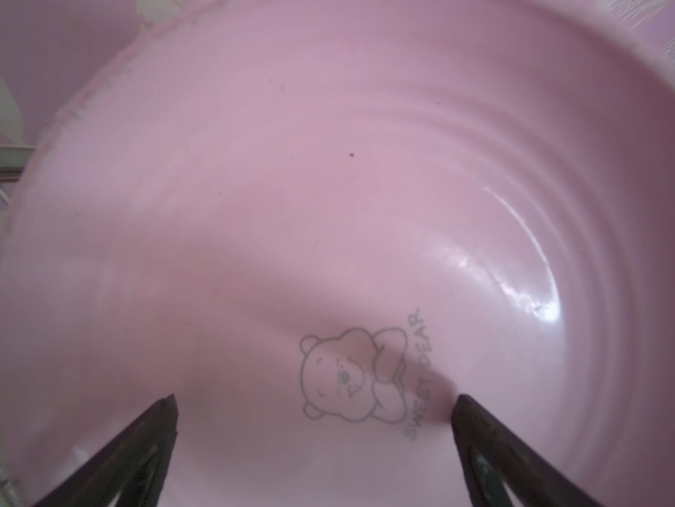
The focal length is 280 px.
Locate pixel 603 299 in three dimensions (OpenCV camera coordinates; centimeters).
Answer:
(8.1, 1.3, 9.5)

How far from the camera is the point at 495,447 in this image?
0.08m

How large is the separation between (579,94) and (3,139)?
0.811 ft

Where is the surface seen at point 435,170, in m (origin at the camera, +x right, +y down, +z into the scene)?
(0.028, -0.022, 0.085)

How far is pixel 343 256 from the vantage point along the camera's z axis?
0.09 m

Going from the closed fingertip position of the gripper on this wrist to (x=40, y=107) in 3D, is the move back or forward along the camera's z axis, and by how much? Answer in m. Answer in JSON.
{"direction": "forward", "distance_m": 0.040}

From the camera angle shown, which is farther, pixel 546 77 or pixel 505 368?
pixel 505 368

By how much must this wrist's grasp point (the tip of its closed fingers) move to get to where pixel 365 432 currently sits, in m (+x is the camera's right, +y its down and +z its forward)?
(0.018, 0.007, 0.003)

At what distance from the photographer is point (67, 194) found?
7.1cm

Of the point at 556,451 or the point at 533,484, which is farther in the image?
the point at 556,451

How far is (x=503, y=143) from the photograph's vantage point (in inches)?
3.17

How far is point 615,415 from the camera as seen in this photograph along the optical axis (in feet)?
0.34

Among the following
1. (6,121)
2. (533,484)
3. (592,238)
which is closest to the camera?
(533,484)

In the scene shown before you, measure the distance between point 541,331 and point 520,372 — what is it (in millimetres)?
14

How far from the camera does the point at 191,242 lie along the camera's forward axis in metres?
0.08

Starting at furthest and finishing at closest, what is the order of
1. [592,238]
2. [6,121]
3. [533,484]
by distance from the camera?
[6,121], [592,238], [533,484]

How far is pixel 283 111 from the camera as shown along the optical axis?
0.258ft

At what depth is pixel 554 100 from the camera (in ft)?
0.24

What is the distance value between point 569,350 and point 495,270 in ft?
0.12

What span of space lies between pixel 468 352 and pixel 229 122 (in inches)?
3.84

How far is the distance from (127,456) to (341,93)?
0.336ft

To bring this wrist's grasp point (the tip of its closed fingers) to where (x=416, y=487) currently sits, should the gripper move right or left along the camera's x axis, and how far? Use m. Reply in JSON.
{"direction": "right", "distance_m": 0.035}

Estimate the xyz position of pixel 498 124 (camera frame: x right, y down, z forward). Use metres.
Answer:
(0.042, -0.032, 0.078)

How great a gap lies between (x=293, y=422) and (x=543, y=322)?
0.09 meters

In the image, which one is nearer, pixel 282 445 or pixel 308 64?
pixel 308 64

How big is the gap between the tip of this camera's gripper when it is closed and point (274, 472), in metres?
0.03

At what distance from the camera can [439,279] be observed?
9.1 centimetres
